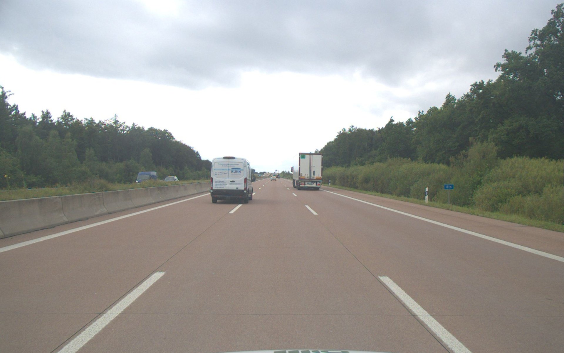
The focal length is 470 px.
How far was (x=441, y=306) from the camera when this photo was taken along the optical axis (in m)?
5.67

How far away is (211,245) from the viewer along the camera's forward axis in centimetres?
1025

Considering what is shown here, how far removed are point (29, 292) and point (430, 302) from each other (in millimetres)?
5128

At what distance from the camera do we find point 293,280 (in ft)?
23.1

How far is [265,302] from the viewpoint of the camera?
19.1ft

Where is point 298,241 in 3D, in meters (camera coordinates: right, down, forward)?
(0.26, 1.50, 11.04)

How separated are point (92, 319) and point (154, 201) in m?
20.6

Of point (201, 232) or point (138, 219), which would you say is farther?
point (138, 219)

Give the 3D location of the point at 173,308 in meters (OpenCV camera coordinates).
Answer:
(-1.29, 1.46, 5.40)

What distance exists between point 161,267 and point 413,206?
61.4 feet

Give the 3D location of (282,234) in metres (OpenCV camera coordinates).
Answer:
(-0.11, 1.51, 12.37)

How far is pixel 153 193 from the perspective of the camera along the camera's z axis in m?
25.7

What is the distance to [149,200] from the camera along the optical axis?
79.4 ft

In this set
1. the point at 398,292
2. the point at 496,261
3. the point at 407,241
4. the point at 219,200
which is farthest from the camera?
the point at 219,200

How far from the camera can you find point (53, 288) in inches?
249

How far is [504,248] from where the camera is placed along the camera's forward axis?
1039cm

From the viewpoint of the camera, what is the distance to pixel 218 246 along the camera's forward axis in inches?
402

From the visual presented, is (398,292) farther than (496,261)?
No

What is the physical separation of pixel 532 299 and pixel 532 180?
26006mm

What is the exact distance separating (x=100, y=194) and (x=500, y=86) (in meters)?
51.2

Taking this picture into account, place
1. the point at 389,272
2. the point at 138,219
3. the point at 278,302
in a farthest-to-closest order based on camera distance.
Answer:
the point at 138,219, the point at 389,272, the point at 278,302

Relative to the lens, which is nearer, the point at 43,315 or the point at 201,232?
the point at 43,315

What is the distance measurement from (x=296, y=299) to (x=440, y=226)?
10.1 meters
